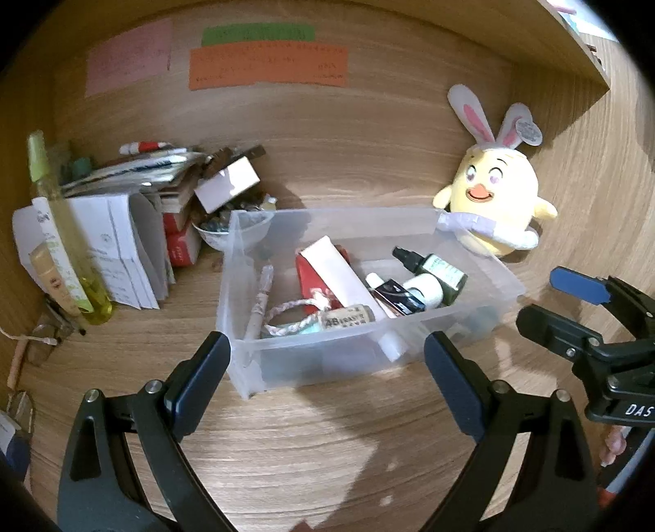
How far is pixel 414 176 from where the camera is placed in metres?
0.383

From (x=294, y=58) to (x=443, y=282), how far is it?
32.6 centimetres

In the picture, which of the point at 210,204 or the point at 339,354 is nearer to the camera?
the point at 339,354

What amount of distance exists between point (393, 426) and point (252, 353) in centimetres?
12.1

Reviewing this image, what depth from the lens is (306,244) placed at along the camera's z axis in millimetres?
282

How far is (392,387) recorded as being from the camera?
18.7cm

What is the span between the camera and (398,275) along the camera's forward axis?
11.92 inches

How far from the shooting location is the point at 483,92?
296mm

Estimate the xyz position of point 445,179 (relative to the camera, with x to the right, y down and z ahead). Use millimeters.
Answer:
(212, -153, 397)

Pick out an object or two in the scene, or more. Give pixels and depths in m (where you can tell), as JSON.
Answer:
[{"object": "clear plastic bin", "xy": [475, 262]}, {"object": "white tube", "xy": [340, 270], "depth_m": 0.245}, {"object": "eraser", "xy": [348, 317], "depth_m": 0.200}]

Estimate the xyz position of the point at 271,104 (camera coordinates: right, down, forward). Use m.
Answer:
(-0.072, -0.209, 0.274)

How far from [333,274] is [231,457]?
186 mm

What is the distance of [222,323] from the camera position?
0.438 ft

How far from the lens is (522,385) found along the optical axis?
17.6 cm

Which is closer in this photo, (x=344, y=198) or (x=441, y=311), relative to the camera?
(x=441, y=311)

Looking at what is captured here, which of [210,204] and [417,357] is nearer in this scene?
[417,357]

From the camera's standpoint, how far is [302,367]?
0.158 metres

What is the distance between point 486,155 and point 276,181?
312 millimetres
